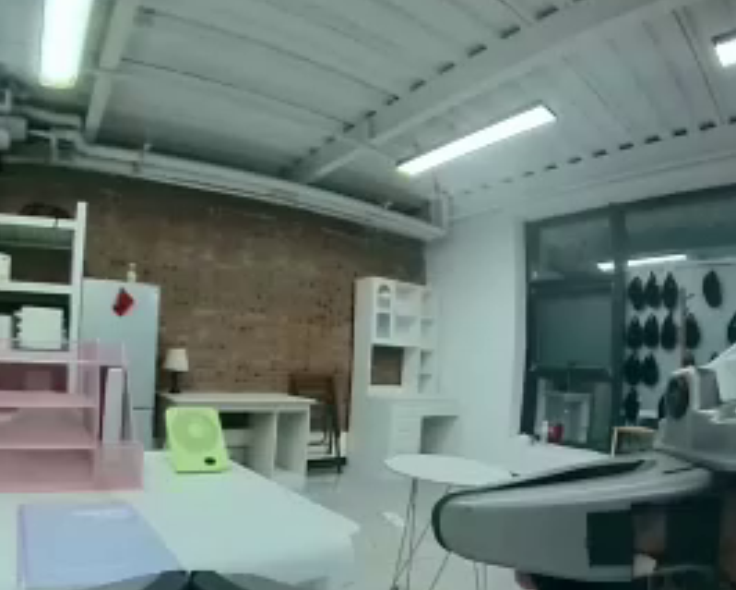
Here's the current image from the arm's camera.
Please verify whether the lens is less than 0.6 m from the notebook. (yes/no)
Yes
What's the depth to point (203, 90)? Use a full sentence.
As far as I can tell, point (203, 90) is 2.64 m from the camera.
How much distance separates the camera from the organizer at pixel (34, 422)? Use a full sentence.
The picture puts the organizer at pixel (34, 422) at a depth of 0.55 m.
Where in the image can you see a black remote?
There isn't a black remote in this view.
Report the depth value at point (167, 162). Use a full sentence.
The distance between the lens and point (167, 162) is 2.87 m.
